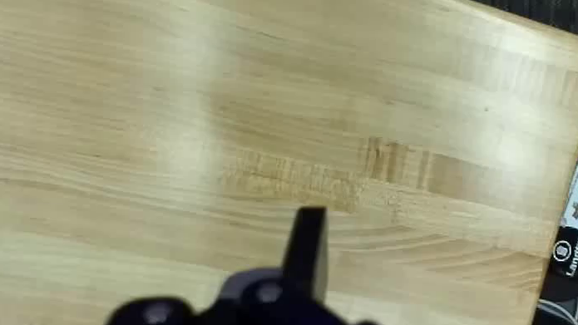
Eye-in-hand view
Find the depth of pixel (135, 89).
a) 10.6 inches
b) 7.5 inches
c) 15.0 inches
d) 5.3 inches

c)

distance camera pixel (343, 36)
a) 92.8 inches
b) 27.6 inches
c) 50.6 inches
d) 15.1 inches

d)

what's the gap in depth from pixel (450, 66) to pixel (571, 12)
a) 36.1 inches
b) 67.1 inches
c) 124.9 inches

a)

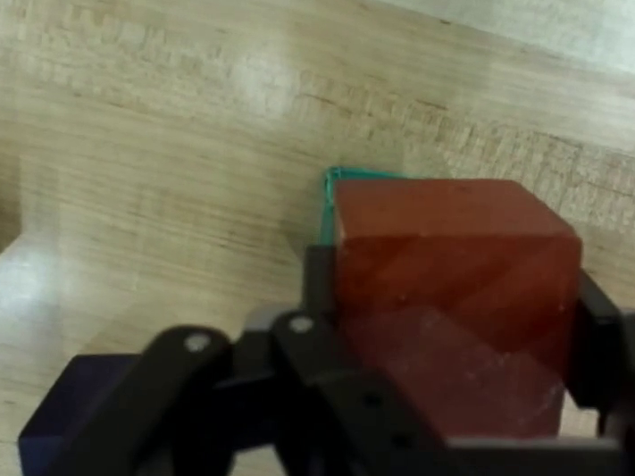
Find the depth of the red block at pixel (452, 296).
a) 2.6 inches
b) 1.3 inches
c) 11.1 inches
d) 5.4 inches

d)

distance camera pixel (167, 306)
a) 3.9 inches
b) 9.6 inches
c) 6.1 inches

b)

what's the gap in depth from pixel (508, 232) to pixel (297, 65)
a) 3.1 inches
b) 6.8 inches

a)

